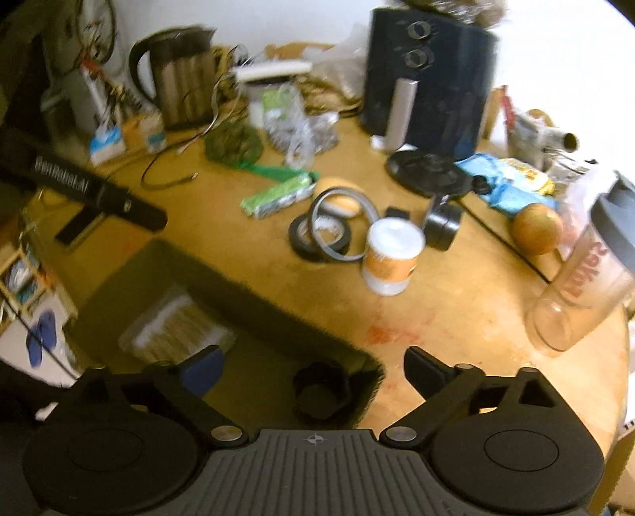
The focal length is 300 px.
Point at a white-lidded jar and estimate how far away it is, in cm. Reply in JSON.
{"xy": [395, 242], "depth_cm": 27.3}
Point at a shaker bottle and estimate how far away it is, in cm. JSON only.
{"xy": [560, 323], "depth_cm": 23.1}
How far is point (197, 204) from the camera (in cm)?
40.1
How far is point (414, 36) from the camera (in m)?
0.35
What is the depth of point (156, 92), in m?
0.52
